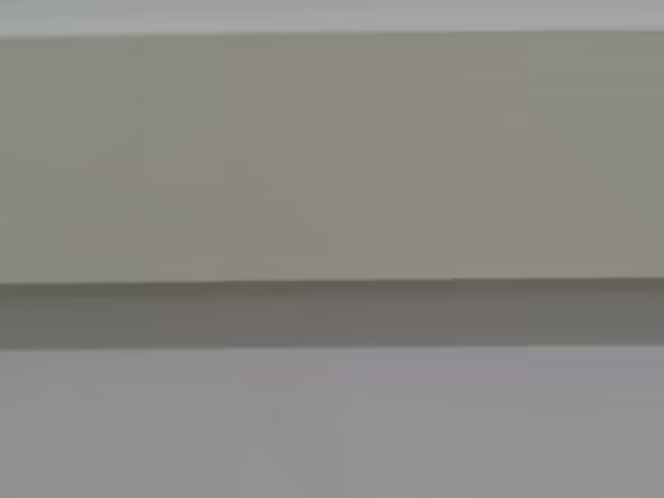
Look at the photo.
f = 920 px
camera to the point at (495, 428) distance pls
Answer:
Approximately 466 millimeters.
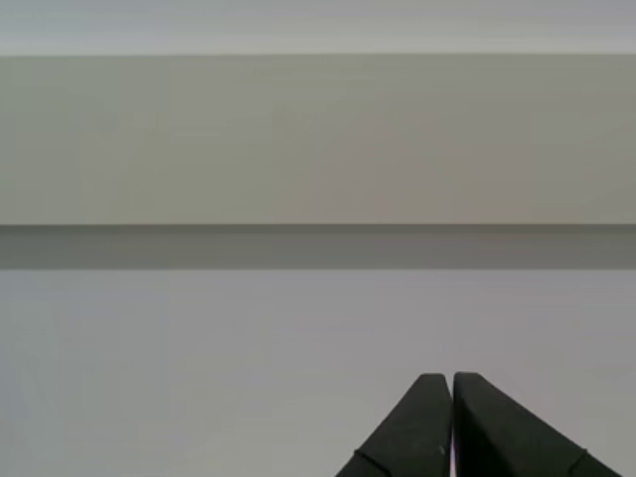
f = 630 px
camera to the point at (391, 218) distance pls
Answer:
Approximately 424 millimeters.
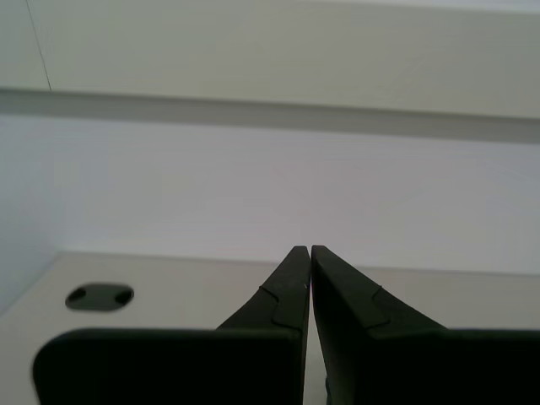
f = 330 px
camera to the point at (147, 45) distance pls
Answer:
Approximately 362 millimeters.
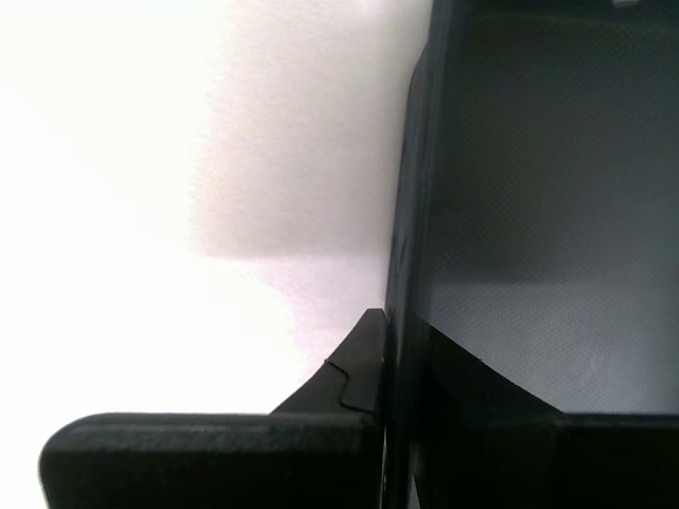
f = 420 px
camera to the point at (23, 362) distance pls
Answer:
Approximately 129 millimeters.
